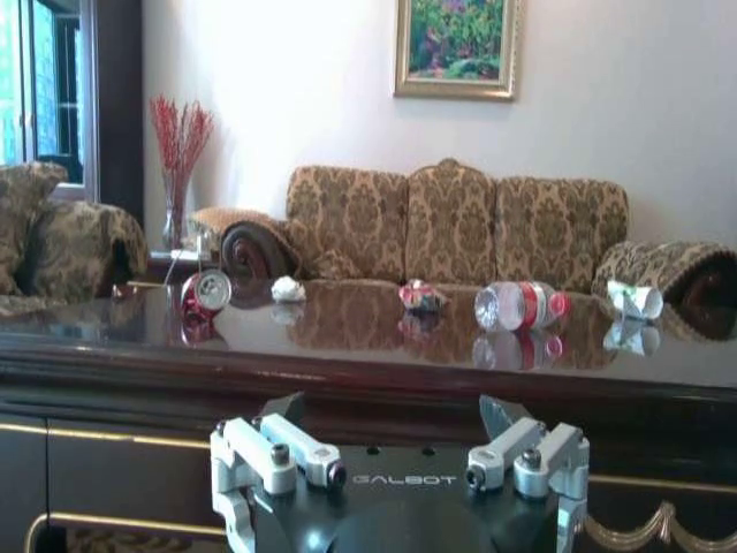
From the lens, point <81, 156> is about 235.8 cm away.
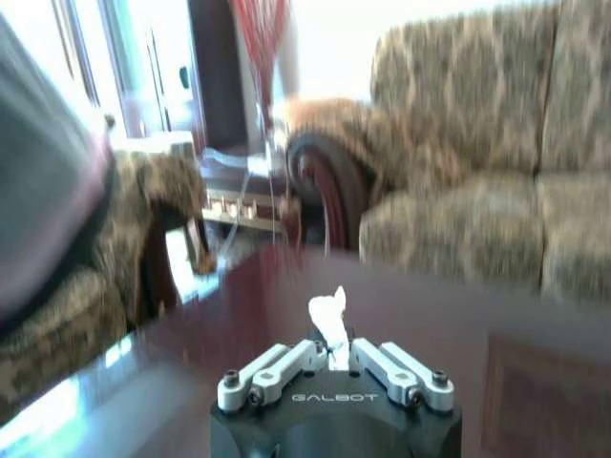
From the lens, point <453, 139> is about 141.1 cm away.
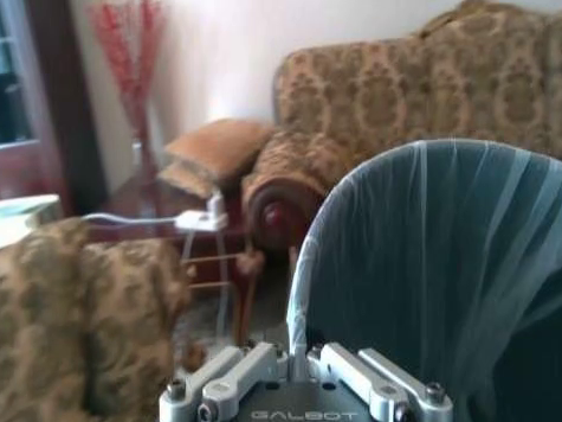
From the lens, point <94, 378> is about 96.0 cm away.
